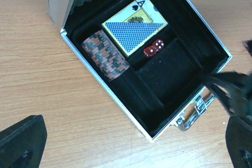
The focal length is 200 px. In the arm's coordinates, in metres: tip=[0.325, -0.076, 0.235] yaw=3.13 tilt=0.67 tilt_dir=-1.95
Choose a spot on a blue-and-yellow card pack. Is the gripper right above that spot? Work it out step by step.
Blue-and-yellow card pack: at (134, 30)
Spot straight below the gripper: (95, 104)
Offset right in the picture ≈ 0.054 m
Offset up in the picture ≈ 0.114 m
Picture right, in the arm's axes = (cos(yaw), sin(yaw)) = (cos(3.13), sin(3.13)) = (-1.000, 0.012)
Picture up, in the arm's axes = (-sin(yaw), cos(yaw)) = (-0.012, -1.000)
Move = offset right × picture right + offset up × picture up = 0.054 × (-1.000, 0.012) + 0.114 × (-0.012, -1.000) = (-0.055, -0.113) m
New position = tip + move = (0.325, -0.076) + (-0.055, -0.113) = (0.270, -0.189) m
Length of the move = √((-0.055)² + (-0.113)²) = 0.126 m
Lined up (within 0.02 m)? 0.126 ≥ 0.02, so no
